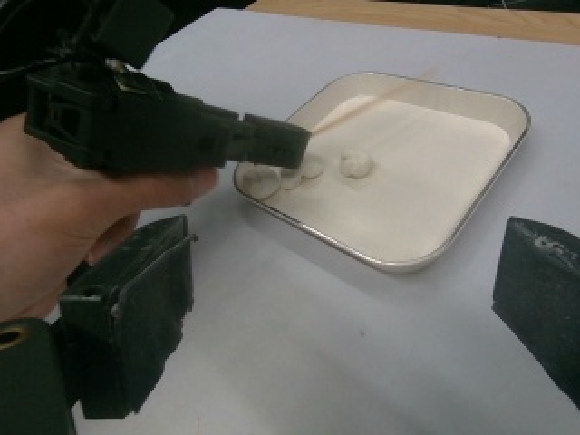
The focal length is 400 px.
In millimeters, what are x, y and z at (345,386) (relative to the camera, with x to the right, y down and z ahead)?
(25, 75, 173)

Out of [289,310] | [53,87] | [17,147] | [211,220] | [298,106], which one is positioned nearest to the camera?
[53,87]

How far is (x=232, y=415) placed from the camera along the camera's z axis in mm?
178

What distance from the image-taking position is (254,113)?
34.8cm

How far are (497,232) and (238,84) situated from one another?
286 mm

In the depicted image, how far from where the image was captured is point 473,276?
0.191 meters

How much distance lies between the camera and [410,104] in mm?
292

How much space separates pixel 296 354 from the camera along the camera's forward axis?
0.189 meters

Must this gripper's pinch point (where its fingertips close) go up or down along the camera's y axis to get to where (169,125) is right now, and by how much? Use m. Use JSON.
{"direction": "up", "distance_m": 0.045}

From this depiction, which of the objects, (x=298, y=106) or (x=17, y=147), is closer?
(x=17, y=147)

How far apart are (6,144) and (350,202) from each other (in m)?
0.176

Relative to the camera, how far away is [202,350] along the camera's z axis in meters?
0.204

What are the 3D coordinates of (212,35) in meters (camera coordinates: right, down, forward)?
(-0.097, -0.231, 0.502)

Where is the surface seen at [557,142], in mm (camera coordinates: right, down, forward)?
(164, -46, 234)

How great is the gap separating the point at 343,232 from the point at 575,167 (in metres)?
0.138

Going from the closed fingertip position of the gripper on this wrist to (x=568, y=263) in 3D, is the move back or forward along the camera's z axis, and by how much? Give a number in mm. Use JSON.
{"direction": "back", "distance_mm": 43}

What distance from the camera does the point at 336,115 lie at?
31.0cm

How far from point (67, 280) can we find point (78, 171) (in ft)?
0.187

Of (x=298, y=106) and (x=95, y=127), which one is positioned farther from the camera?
(x=298, y=106)

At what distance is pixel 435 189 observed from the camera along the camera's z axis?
23.3 centimetres

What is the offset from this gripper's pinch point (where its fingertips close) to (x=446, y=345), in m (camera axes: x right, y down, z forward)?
(0.057, 0.051, 0.061)

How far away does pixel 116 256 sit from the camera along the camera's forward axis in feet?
0.241

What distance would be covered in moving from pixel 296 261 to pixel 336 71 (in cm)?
21.2

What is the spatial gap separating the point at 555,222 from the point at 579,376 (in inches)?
6.23

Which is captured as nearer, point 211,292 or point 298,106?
point 211,292

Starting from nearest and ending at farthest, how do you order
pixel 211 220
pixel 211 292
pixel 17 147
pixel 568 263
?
1. pixel 568 263
2. pixel 17 147
3. pixel 211 292
4. pixel 211 220

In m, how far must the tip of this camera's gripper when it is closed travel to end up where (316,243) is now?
0.120
